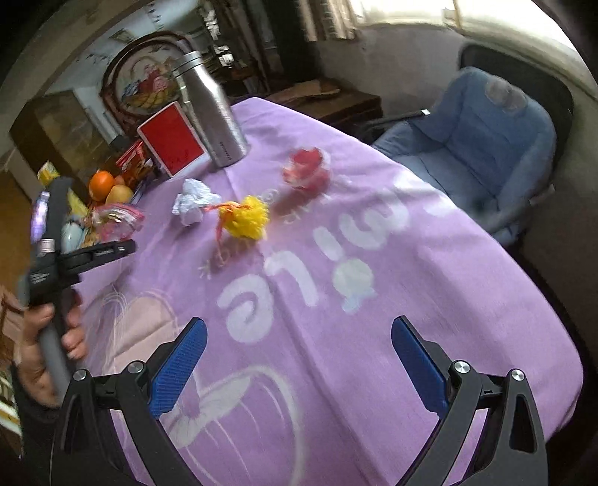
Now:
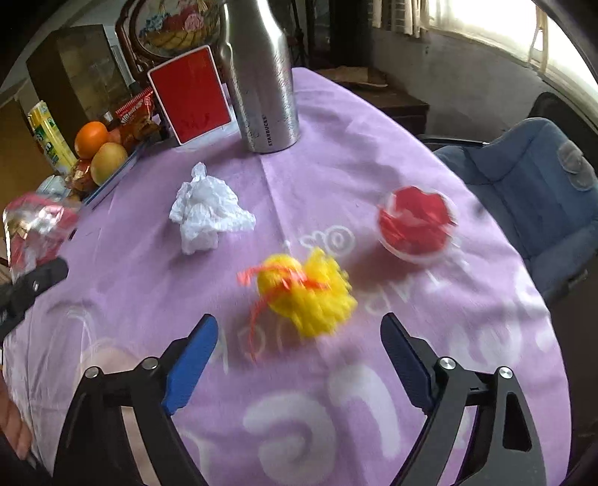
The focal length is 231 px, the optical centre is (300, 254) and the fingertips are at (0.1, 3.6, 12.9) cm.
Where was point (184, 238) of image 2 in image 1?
[181, 214]
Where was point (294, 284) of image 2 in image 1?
[233, 208]
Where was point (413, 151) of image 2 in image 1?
[321, 133]
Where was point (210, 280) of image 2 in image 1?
[200, 237]
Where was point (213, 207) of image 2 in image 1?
[195, 194]
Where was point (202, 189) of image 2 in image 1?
[187, 185]
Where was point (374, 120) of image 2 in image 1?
[296, 122]
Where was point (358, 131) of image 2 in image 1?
[285, 133]
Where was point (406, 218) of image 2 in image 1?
[297, 167]
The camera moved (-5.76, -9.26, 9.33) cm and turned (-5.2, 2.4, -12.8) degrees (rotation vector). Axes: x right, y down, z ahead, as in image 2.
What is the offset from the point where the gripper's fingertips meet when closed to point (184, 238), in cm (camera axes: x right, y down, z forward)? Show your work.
Same point in image 1: (181, 214)
Lens distortion: too large to triangulate
Depth ≈ 14.6 cm
Right of the camera ≈ -8.1 cm
Down from the camera ≈ -1.1 cm
From the fingertips = (right, down, depth) - fingertips = (-8.1, -1.1, 14.6) - (0.1, 3.6, 12.9) = (-8.2, -4.7, 1.7) cm
Between the fingers? no
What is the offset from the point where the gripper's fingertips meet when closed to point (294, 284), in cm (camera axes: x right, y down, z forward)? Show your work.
Same point in image 1: (233, 208)
Lens distortion: small
With the camera's turn undone = (233, 208) rotated by (5.2, -2.4, 12.8) degrees = (235, 170)
Parallax in y = 170 - 284 = -114 px
Pixels from centre = 170 - 254 = -84 px
Depth = (focal length · move down - pixels from centre · move ahead) / parallax = (231 · (-9.26) - (-84) · 9.33) / (-114) = (-2139.06 - (-783.72)) / (-114) = -1355.34 / (-114) = 11.9 cm
Right of the camera = (x - centre x) · depth / focal length = (294 - 300) · 11.9 / 231 = -0.3 cm
Down from the camera = (y - centre y) · depth / focal length = (284 - 254) · 11.9 / 231 = 1.5 cm
From the fingertips = (right, down, depth) - fingertips = (-0.3, 1.5, 11.9) - (0.1, 3.6, 12.9) = (-0.4, -2.1, -1.0) cm
Between the fingers? no
